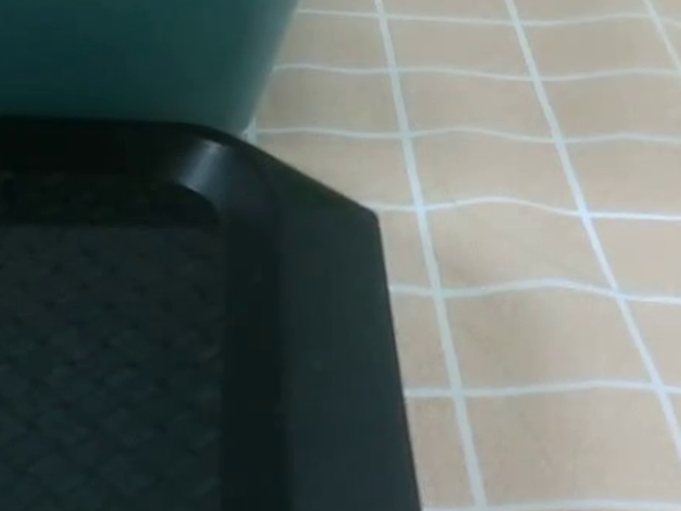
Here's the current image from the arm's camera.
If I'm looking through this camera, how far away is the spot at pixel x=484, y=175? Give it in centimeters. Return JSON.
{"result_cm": 46.1}
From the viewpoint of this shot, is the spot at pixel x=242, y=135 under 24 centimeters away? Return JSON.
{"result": false}
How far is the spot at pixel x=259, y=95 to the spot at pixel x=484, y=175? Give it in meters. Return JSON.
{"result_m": 0.078}
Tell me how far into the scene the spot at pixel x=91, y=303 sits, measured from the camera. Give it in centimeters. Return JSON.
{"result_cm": 37.8}
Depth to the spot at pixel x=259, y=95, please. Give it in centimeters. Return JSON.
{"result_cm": 45.0}
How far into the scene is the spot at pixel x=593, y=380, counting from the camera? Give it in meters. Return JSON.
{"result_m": 0.382}
